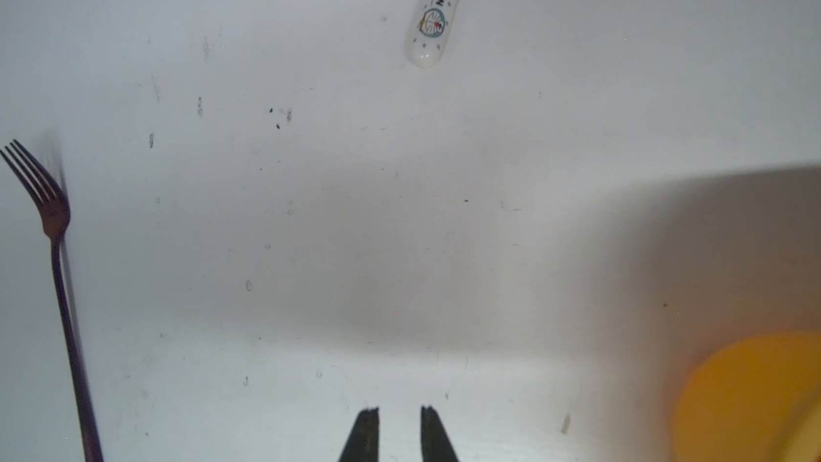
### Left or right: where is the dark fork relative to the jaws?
left

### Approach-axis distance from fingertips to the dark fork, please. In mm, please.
153

